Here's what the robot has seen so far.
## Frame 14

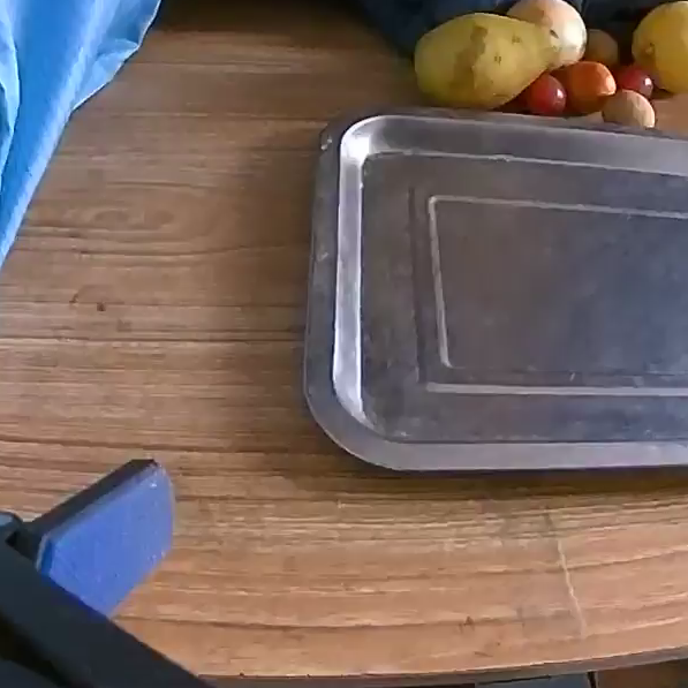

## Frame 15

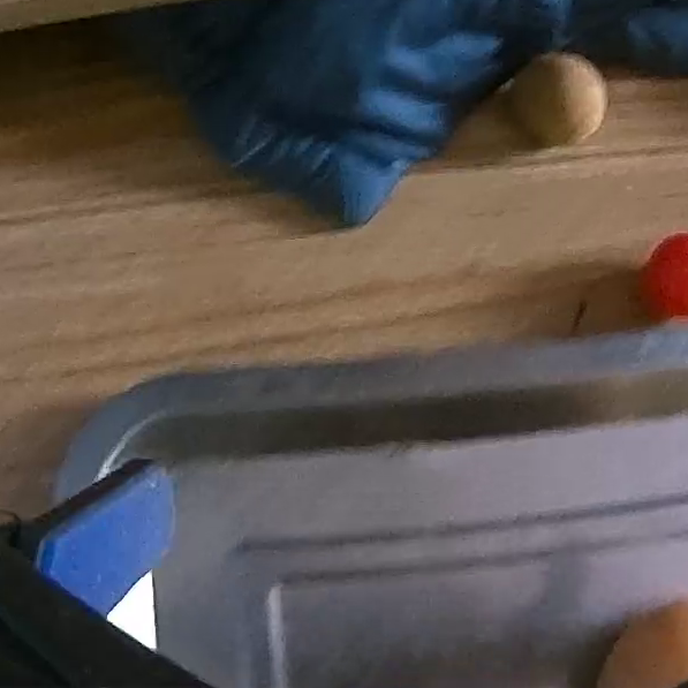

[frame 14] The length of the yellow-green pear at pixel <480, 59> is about 7.3 centimetres.
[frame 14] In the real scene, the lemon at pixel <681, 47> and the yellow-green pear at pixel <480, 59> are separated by 12.5 centimetres, point to point.
